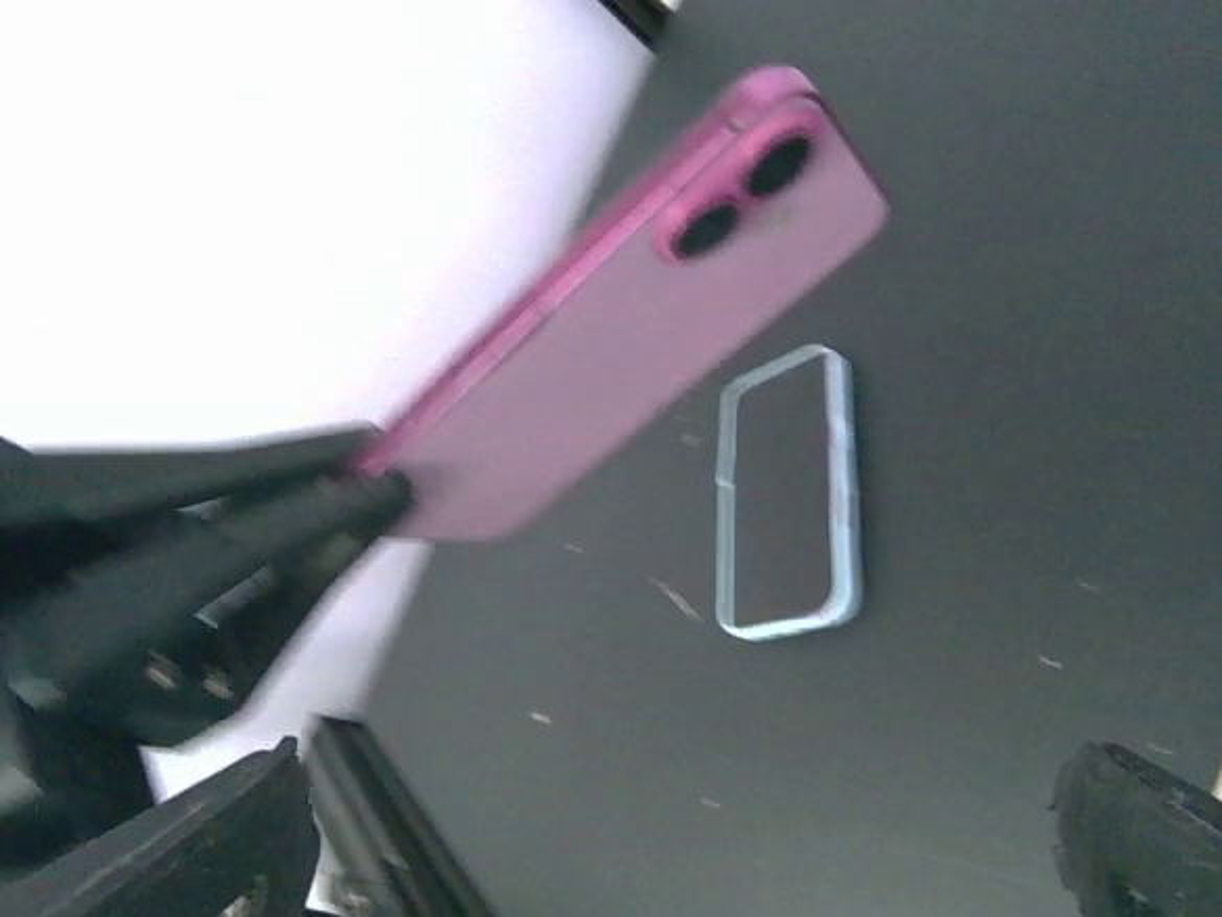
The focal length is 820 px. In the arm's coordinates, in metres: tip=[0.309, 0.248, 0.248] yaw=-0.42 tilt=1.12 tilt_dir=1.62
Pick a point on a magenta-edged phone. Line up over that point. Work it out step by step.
Magenta-edged phone: at (760, 199)
Going straight down, the gripper lands at: (1218, 880)
Offset right in the picture ≈ 0.001 m
Offset up in the picture ≈ 0.112 m
Picture right, in the arm's axes = (cos(yaw), sin(yaw)) = (cos(-0.42), sin(-0.42)) = (0.913, -0.408)
Picture up, in the arm's axes = (-sin(yaw), cos(yaw)) = (0.408, 0.913)
Move = offset right × picture right + offset up × picture up = 0.001 × (0.913, -0.408) + 0.112 × (0.408, 0.913) = (0.047, 0.102) m
Target = tip + move = (0.309, 0.248) + (0.047, 0.102) = (0.356, 0.350) m
Distance to move = √(0.047² + 0.102²) = 0.112 m
Already lined up (within 0.02 m)? 0.112 ≥ 0.02, so no
